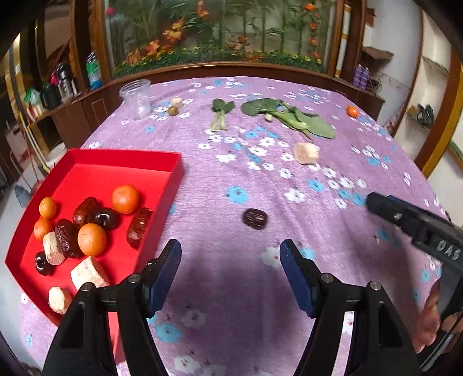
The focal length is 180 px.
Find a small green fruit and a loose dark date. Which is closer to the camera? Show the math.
Small green fruit: at (173, 110), depth ≈ 34.5 cm
Loose dark date: at (255, 219), depth ≈ 17.4 cm
Compare the depths: 17.4 < 34.5
Answer: loose dark date
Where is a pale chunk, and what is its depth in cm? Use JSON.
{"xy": [306, 152], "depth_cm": 23.5}
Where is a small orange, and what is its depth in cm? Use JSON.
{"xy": [352, 110], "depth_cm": 41.3}
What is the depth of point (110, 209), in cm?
16.6
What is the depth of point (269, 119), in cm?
32.9
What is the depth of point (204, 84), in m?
0.50
